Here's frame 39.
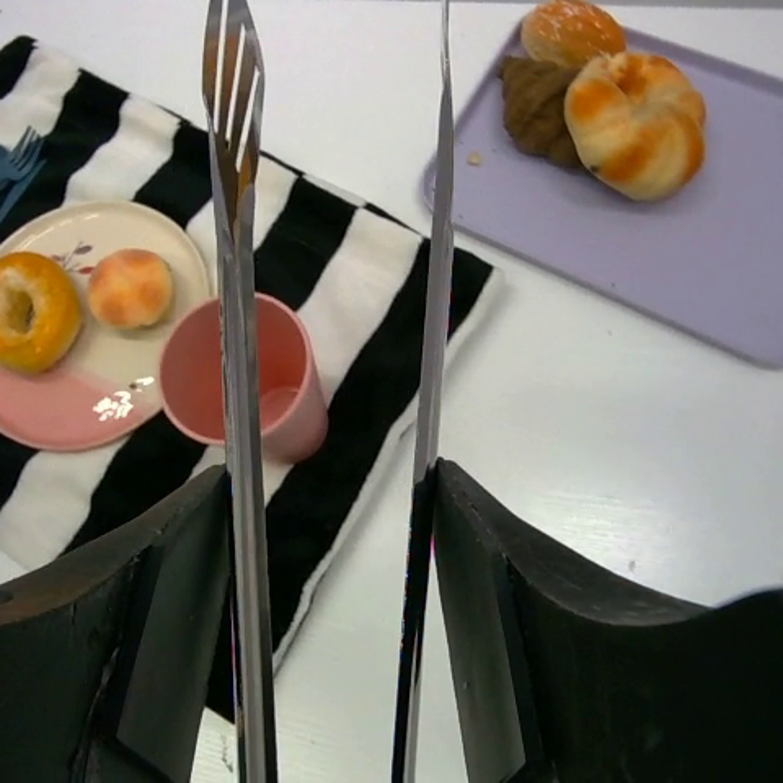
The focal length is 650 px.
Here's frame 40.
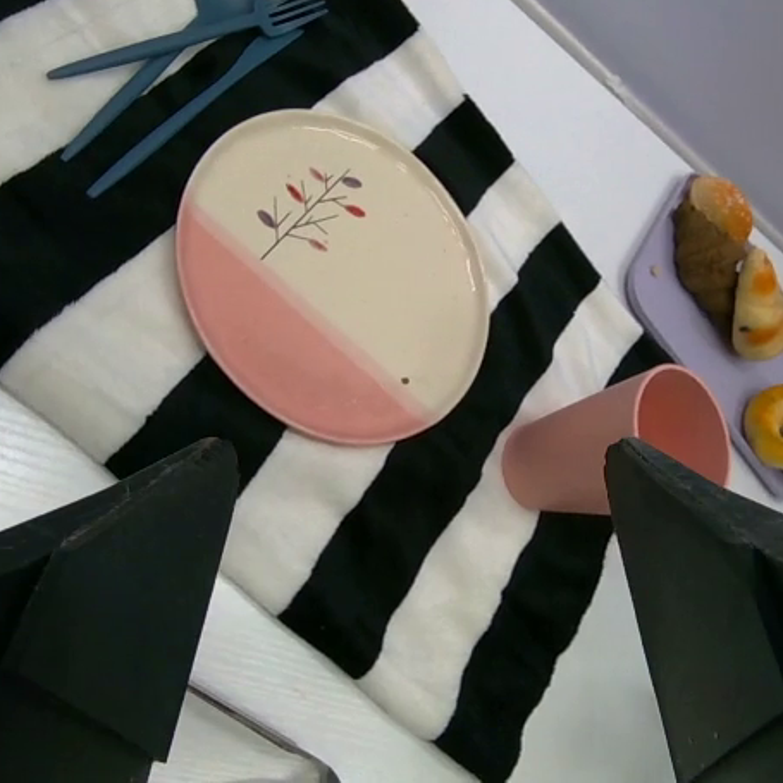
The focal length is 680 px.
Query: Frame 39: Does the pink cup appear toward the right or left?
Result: left
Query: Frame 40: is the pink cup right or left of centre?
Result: right
